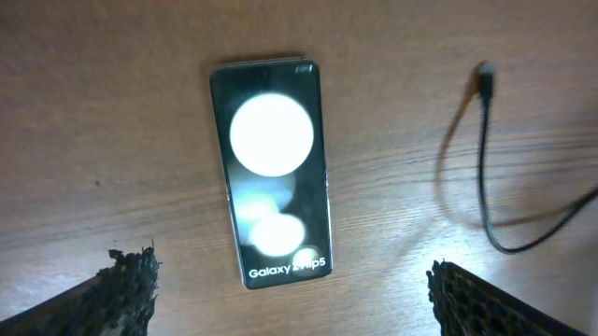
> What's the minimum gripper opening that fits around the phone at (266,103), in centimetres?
About 7.0 centimetres
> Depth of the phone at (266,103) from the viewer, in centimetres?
About 19.8 centimetres
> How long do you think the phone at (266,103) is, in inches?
About 6.4 inches
